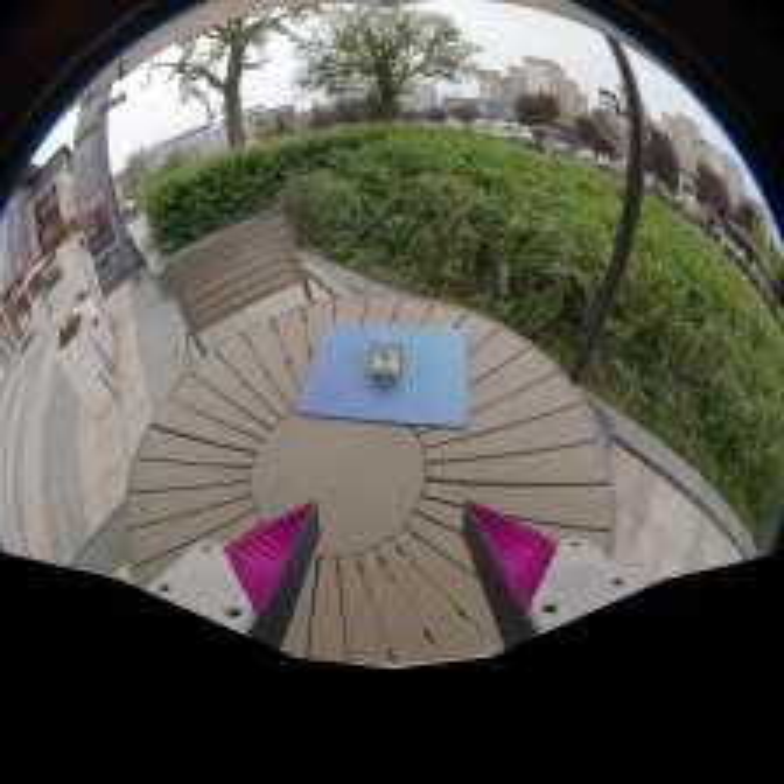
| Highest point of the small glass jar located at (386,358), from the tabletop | 3.9 centimetres |
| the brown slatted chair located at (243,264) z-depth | 92.0 centimetres |
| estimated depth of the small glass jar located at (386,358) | 47.5 centimetres |
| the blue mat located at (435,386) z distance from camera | 47.7 centimetres |
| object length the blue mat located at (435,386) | 27.2 centimetres |
